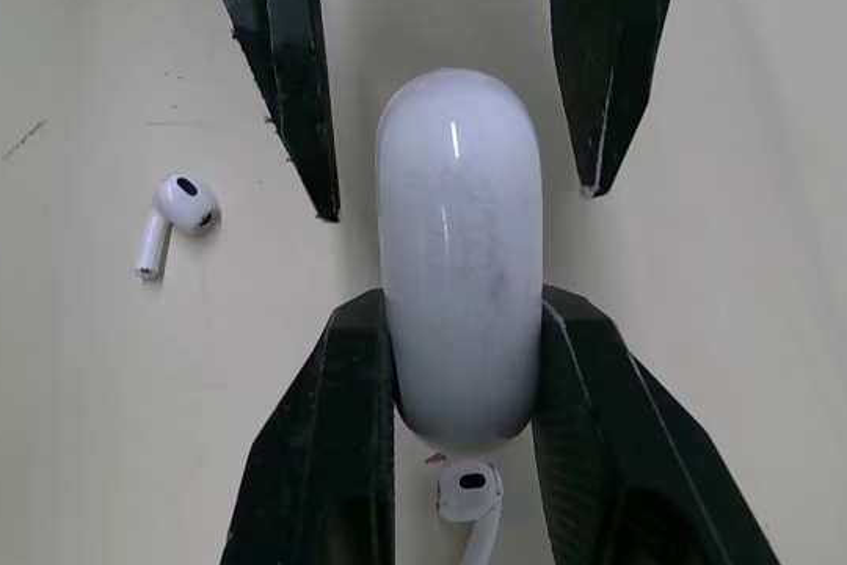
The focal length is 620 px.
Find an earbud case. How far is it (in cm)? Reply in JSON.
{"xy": [460, 273], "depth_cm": 7.5}
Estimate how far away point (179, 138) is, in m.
0.185
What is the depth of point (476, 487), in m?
0.152
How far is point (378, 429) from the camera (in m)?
0.065
